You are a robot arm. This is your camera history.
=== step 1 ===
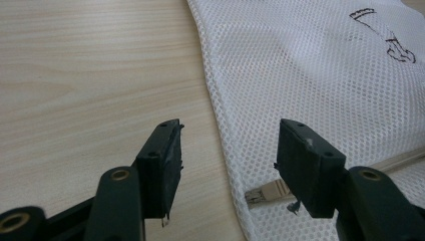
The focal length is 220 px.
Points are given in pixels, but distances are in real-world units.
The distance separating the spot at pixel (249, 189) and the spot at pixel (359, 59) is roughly 7 inches.
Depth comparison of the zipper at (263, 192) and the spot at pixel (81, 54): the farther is the spot at pixel (81, 54).
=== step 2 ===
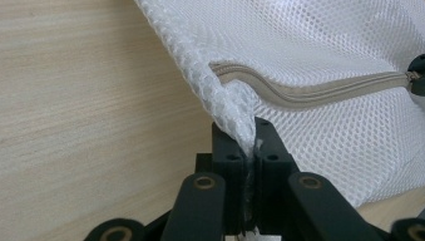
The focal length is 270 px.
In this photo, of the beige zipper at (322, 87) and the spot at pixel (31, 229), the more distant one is the beige zipper at (322, 87).
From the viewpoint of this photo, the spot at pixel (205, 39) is 6 inches away.
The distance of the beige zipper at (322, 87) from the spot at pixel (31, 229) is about 7 inches.
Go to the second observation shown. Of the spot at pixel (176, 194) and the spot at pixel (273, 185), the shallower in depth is the spot at pixel (273, 185).
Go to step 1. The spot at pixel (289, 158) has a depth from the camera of 4 inches.
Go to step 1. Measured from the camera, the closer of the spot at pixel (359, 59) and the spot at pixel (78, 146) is the spot at pixel (78, 146).
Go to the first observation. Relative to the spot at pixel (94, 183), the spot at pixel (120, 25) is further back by 3 inches.
